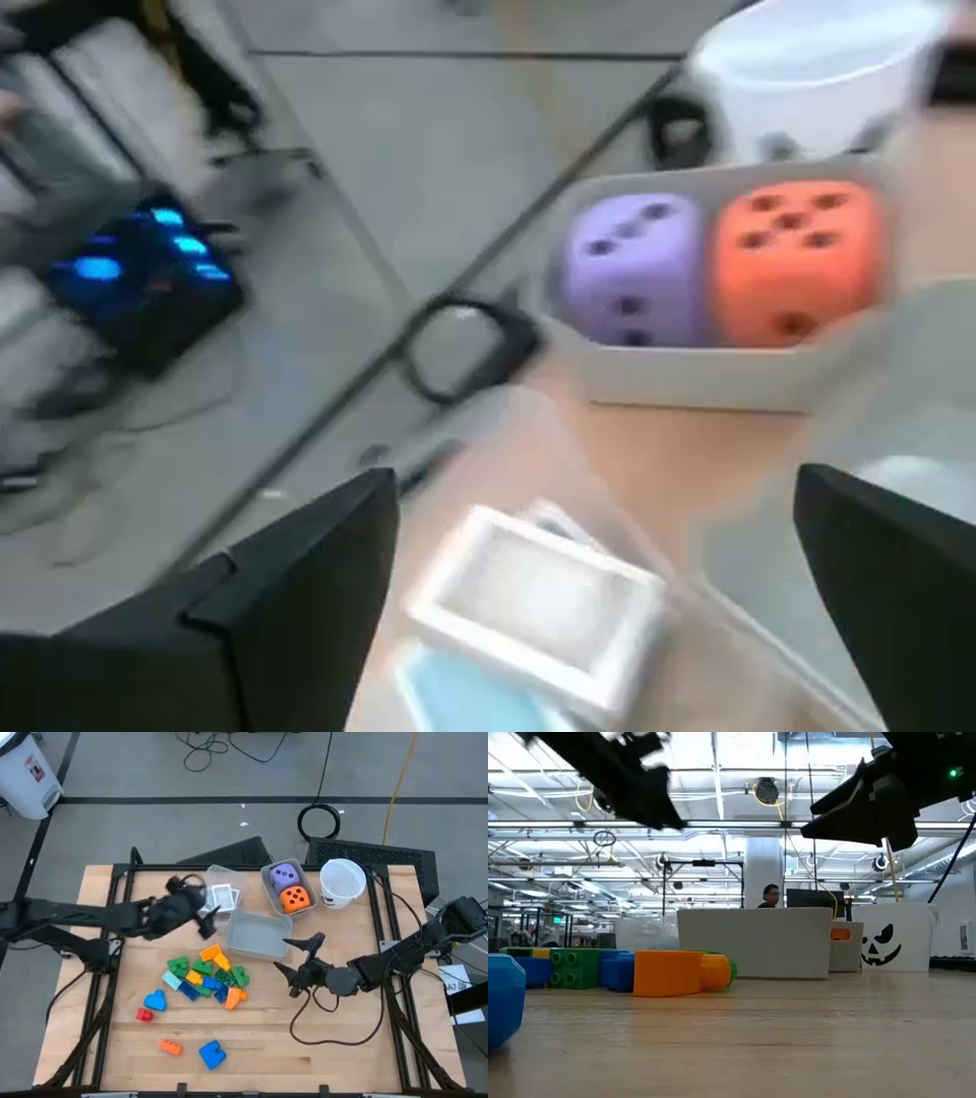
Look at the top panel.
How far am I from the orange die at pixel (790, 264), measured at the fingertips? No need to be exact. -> 10 inches.
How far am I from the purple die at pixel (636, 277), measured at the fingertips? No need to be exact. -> 11 inches.
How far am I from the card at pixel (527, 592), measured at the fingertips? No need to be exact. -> 7 inches.
